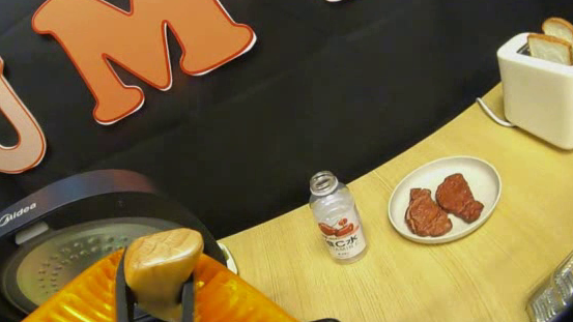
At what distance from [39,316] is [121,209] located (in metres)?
0.151

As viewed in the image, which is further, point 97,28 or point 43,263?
point 97,28

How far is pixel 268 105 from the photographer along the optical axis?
656 mm

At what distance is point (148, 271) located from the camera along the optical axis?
106 mm

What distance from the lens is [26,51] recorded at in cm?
48.0

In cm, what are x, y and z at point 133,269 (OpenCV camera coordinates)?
(-5.1, 4.7, 10.5)

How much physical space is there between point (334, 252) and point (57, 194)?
44.1 cm

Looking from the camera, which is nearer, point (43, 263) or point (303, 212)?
point (43, 263)

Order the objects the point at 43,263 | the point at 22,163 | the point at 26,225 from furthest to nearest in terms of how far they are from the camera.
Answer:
the point at 22,163
the point at 43,263
the point at 26,225

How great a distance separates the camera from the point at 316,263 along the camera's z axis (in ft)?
1.911

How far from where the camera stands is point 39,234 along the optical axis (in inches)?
7.21

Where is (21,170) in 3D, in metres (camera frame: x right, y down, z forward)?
(-0.648, 0.057, 0.631)

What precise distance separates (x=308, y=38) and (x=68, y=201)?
21.86 inches

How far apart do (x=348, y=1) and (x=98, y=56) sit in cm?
52.4

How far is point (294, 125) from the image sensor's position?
69.0cm

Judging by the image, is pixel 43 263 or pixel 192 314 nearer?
pixel 192 314

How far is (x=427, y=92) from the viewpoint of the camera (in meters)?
0.727

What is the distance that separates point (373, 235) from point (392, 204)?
0.071 metres

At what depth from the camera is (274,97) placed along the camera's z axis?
2.137ft

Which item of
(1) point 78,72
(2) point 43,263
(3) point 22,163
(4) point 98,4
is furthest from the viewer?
(3) point 22,163

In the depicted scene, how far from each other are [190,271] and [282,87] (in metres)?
0.571

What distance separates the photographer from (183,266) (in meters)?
0.112

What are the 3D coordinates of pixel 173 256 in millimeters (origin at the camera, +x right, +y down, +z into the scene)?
(-37, 40, 111)
